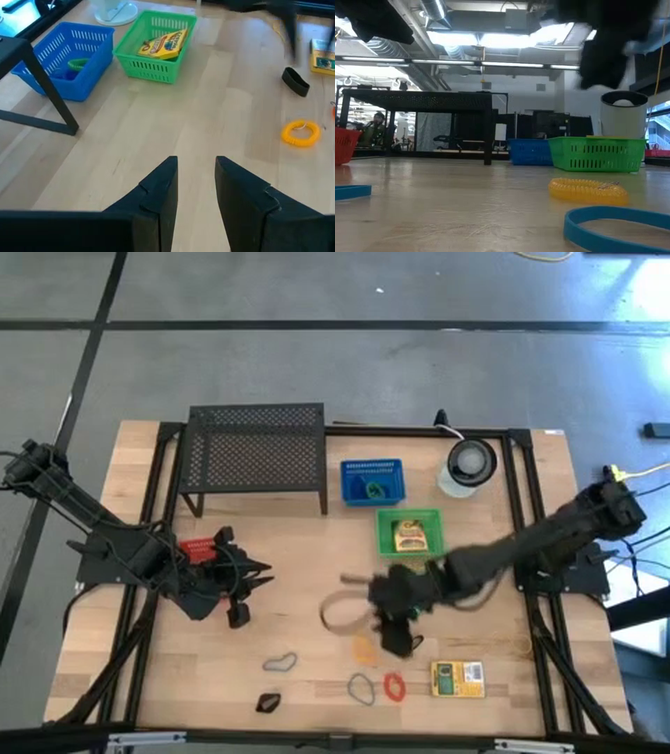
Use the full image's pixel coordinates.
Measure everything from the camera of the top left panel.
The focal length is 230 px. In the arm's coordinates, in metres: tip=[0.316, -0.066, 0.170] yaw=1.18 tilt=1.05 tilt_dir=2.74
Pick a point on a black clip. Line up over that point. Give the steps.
Black clip: pixel (294, 81)
Where the gripper would land: (181, 250)
Offset right in the picture ≈ 0.194 m
Offset up in the picture ≈ 0.250 m
Picture right, in the arm's axes = (cos(yaw), sin(yaw)) = (cos(1.18), sin(1.18)) = (0.381, 0.925)
Picture up, in the arm's axes = (-sin(yaw), cos(yaw)) = (-0.925, 0.381)
Move = offset right × picture right + offset up × picture up = 0.194 × (0.381, 0.925) + 0.250 × (-0.925, 0.381) = (-0.157, 0.275) m
Target = tip + move = (0.316, -0.066) + (-0.157, 0.275) = (0.159, 0.209) m
Length of the move = √((-0.157)² + 0.275²) = 0.317 m
Lined up to begin with (within 0.02 m)? 0.317 ≥ 0.02, so no
